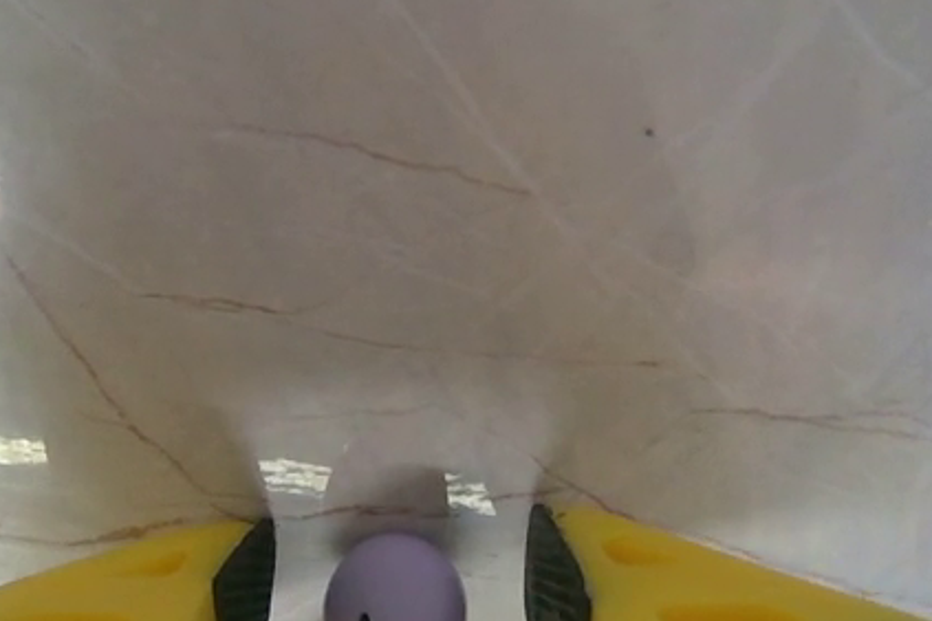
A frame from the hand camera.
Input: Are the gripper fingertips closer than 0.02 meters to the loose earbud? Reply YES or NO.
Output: YES.
